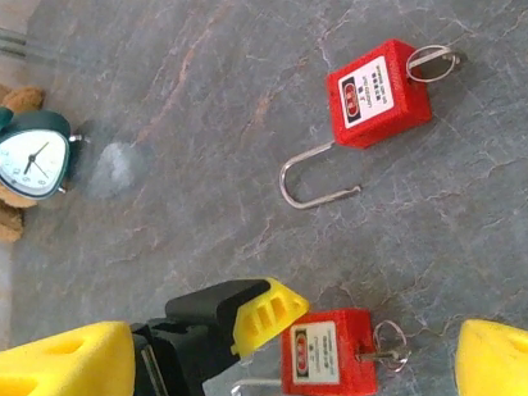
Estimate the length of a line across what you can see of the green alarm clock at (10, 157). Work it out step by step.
Actual size ≈ 7.8 cm
Endpoints: (1, 182), (27, 112)
Size in pixels = √((27 - 1)² + (182 - 112)²) = 75 px
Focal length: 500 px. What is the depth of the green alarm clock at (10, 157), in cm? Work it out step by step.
Depth = focal length · actual size / size in pixels = 500 · 7.8 / 75 = 52.0 cm
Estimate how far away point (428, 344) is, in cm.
22.3
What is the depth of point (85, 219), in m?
0.52
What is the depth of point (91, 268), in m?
0.49
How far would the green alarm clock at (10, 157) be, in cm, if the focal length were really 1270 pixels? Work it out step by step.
Depth = focal length · actual size / size in pixels = 1270 · 7.8 / 75 = 132.1 cm
